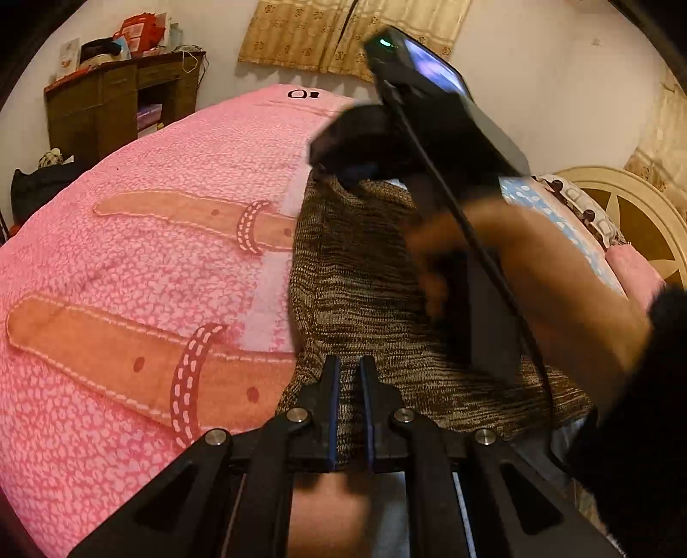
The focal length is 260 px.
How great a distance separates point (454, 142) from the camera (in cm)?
7.9

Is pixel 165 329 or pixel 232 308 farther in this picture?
pixel 232 308

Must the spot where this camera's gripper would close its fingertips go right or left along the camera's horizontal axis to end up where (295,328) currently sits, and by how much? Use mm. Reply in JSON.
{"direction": "left", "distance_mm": 25}

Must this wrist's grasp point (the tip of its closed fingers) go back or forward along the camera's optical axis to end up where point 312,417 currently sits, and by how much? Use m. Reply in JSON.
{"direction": "back", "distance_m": 0.053}

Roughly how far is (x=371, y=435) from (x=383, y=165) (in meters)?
0.111

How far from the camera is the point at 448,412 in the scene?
4.43 inches

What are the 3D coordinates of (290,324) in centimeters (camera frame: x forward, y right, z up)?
(12.8, -2.8, -1.4)

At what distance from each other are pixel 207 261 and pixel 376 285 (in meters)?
0.099

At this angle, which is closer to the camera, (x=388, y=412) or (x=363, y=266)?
(x=388, y=412)

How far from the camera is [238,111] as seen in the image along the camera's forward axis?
372 mm

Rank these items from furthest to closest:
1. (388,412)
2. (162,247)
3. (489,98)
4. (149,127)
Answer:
1. (489,98)
2. (149,127)
3. (162,247)
4. (388,412)

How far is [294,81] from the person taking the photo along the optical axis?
4.744ft

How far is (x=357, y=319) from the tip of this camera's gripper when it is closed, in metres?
0.024

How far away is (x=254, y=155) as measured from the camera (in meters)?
0.238

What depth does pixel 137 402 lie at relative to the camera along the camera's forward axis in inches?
2.99

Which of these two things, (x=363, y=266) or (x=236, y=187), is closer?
(x=363, y=266)

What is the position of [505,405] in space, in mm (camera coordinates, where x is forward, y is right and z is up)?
(120, 89, -62)

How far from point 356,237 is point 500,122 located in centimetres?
235.7

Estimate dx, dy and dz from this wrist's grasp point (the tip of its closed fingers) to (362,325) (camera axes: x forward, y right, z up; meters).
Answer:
(0.002, 0.008, 0.020)

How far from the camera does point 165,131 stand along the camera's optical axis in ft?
0.840

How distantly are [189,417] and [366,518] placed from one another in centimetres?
8.0

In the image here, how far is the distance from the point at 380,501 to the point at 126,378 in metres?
0.118

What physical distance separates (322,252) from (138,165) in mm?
224

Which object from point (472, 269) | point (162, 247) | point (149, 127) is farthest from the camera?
point (149, 127)

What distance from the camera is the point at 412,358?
12.7 centimetres

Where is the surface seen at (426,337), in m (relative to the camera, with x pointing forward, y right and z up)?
(0.135, 0.043, -0.022)

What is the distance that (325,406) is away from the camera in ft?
0.276
